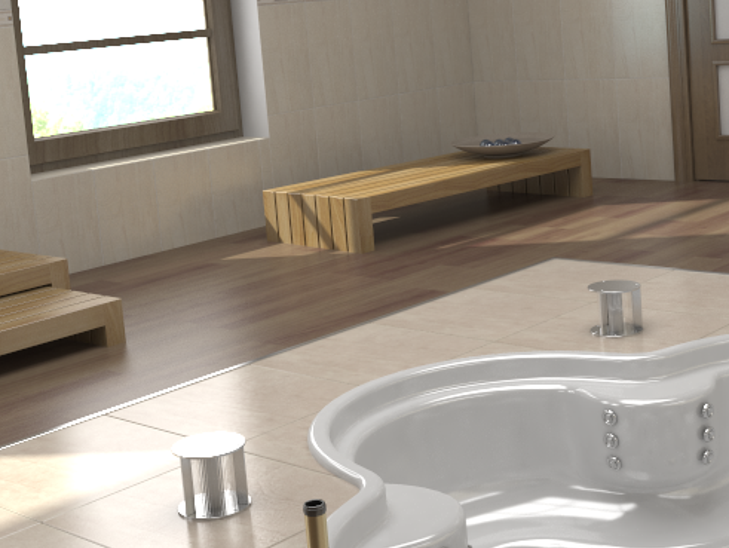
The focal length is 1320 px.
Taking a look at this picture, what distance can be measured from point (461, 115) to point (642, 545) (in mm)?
4007

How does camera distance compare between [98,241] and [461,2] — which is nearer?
[98,241]

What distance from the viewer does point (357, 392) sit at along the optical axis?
132 inches

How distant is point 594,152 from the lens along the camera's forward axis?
6.64 meters

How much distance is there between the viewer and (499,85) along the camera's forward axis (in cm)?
696

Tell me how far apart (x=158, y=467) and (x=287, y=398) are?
0.51m

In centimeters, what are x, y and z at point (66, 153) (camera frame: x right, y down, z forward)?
(-124, -50, 545)

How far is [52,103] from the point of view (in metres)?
5.41

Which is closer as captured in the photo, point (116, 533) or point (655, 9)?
point (116, 533)

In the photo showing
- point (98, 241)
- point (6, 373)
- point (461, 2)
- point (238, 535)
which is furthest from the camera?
point (461, 2)

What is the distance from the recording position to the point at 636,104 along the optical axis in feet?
21.0

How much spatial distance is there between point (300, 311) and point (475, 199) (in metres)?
2.13

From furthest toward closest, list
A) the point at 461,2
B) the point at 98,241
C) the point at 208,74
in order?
the point at 461,2, the point at 208,74, the point at 98,241

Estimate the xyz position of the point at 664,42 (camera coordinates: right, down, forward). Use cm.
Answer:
(144, -111, 622)

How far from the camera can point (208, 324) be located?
14.1 feet

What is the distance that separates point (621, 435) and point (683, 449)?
0.16 meters

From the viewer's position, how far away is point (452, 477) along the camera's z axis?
3.53 meters

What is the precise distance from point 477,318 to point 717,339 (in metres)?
0.79

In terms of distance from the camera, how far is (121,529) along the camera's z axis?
105 inches

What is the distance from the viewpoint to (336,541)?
2.50 metres

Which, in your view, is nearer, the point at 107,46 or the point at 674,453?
the point at 674,453

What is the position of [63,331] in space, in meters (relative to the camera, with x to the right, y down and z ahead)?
(-0.90, 0.17, 3.99)

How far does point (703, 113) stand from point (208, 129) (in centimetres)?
233
